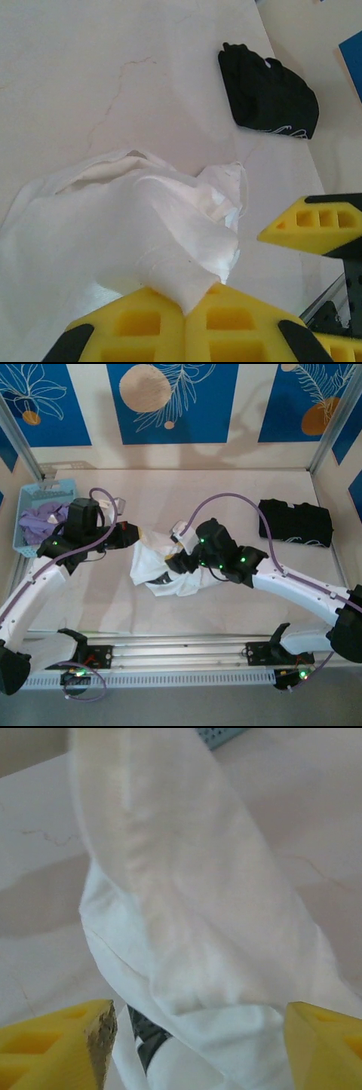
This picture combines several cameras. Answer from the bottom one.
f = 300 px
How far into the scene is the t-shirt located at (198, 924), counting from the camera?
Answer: Looks like 11.6 cm.
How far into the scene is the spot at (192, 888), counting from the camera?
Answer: Looks like 12.6 cm.
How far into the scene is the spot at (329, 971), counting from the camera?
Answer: Looks like 14.1 cm.
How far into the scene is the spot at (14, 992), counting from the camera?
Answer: Looks like 31.4 cm.
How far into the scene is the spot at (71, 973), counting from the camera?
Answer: Looks like 31.8 cm.
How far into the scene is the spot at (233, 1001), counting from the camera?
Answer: Looks like 10.9 cm.
